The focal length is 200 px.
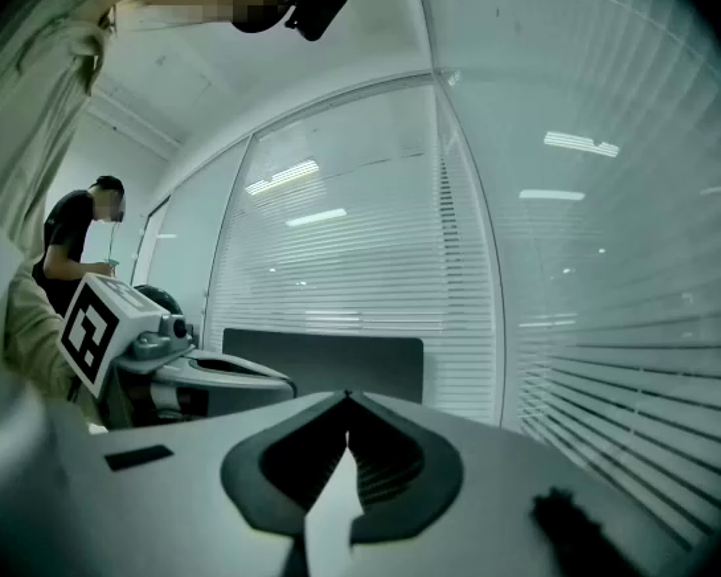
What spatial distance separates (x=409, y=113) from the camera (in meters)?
0.754

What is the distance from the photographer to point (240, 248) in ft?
2.829

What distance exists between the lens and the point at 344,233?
2.322 ft

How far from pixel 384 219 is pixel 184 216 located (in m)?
1.507

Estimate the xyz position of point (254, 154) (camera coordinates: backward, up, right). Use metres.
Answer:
(-1.017, 0.846, -0.652)

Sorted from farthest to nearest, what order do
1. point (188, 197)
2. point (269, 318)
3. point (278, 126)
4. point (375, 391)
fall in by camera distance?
point (188, 197), point (278, 126), point (269, 318), point (375, 391)

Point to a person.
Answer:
(78, 240)

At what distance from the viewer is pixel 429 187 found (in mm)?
654

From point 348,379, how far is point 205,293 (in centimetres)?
85.7

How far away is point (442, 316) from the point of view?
0.569 m

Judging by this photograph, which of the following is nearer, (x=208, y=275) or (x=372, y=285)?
(x=372, y=285)

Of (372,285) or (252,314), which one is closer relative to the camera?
(372,285)

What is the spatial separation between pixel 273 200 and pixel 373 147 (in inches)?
20.47

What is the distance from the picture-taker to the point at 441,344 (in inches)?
21.88

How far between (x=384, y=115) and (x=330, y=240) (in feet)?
2.290

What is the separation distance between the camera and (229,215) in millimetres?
948

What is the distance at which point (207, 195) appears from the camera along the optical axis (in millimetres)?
1088

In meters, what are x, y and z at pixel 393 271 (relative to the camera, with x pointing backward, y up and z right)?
(-0.633, 0.053, 0.106)
